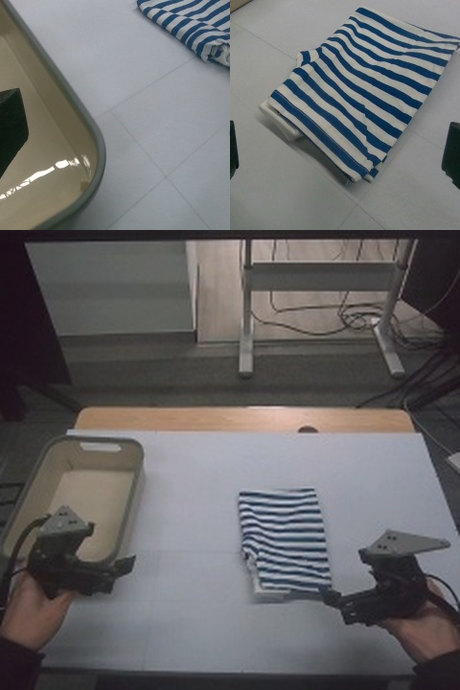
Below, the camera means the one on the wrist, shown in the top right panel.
Measured side to side, is the striped cloth seen at (366, 90) larger than 300 millimetres?
no
From the camera, how far is the striped cloth seen at (366, 90) in mm?
roughly 228 millimetres
